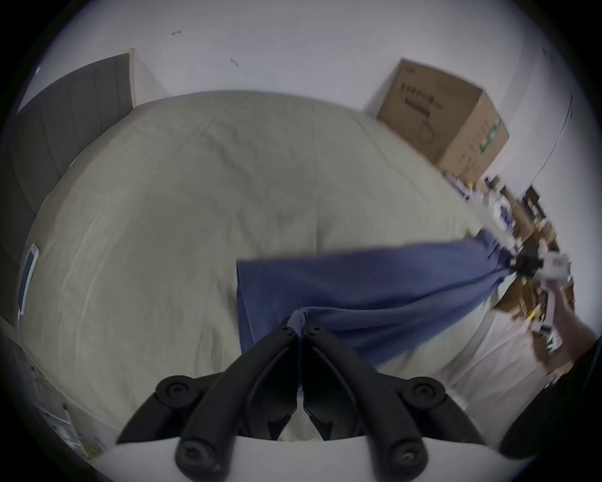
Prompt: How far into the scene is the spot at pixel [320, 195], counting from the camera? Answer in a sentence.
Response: The depth at the spot at pixel [320, 195] is 27.6 centimeters.

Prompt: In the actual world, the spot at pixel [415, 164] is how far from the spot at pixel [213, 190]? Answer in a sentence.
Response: The spot at pixel [415, 164] and the spot at pixel [213, 190] are 65.6 centimeters apart.

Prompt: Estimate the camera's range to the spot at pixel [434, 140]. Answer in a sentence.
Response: From the lens, the spot at pixel [434, 140] is about 59.4 centimeters away.

